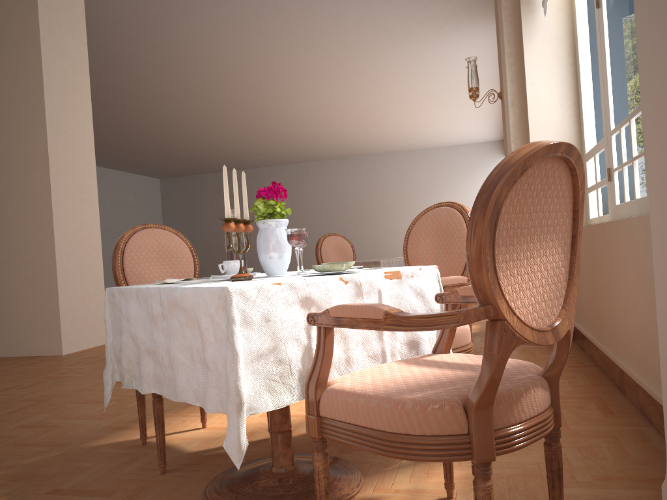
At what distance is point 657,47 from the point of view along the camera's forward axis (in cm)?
71

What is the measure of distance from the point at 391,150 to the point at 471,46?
929 cm

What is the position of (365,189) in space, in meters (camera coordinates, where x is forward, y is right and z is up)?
(19.39, 1.06, 2.26)

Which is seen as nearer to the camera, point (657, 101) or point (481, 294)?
point (657, 101)

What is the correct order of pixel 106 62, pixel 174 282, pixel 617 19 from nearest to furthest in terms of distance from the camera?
pixel 174 282 < pixel 617 19 < pixel 106 62

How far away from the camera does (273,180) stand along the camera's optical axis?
20.2 m

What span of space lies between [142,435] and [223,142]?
45.8 feet

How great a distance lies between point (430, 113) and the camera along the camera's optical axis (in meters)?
14.0

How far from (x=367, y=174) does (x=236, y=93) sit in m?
8.72

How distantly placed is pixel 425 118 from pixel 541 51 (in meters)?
10.5

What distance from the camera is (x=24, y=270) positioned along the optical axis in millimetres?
5320

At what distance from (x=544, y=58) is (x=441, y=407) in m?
3.75

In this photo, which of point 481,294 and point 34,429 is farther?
point 34,429

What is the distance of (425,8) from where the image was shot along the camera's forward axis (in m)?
7.85

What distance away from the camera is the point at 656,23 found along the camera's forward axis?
703 mm

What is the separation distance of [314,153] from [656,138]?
706 inches

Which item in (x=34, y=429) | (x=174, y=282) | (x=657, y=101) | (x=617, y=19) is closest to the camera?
(x=657, y=101)

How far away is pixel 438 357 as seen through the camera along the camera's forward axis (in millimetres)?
1592

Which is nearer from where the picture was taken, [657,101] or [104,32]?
[657,101]

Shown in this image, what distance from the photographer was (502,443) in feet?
3.80

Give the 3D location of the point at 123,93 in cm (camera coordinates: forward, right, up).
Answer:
(1070, -389, 303)

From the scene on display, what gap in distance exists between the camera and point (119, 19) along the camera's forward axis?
24.7ft

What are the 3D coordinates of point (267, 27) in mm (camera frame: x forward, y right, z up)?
(8112, -928, 3232)
